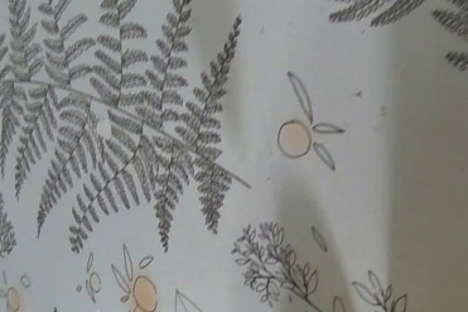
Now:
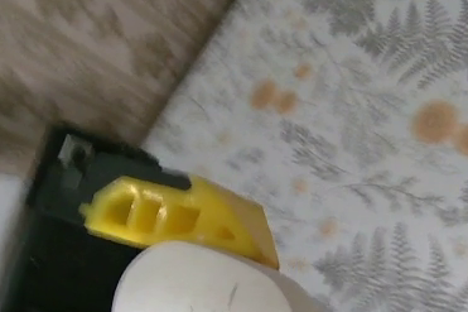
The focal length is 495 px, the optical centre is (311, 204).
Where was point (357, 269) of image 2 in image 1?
[1, 72]
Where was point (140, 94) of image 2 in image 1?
out of view
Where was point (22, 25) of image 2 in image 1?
out of view
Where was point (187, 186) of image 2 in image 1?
moved
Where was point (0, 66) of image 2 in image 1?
out of view
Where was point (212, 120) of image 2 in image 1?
out of view
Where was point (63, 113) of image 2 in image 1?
out of view
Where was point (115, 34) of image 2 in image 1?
out of view
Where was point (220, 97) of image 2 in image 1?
out of view
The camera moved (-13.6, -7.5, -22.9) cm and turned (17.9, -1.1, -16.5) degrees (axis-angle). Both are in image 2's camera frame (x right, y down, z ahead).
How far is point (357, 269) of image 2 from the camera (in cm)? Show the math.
Match in image 1: (1, 72)
Lens distortion: too large to triangulate
Estimated depth: about 41.5 cm
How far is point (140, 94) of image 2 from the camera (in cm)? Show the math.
Match in image 1: out of view, so can't triangulate
Estimated depth: about 70.6 cm
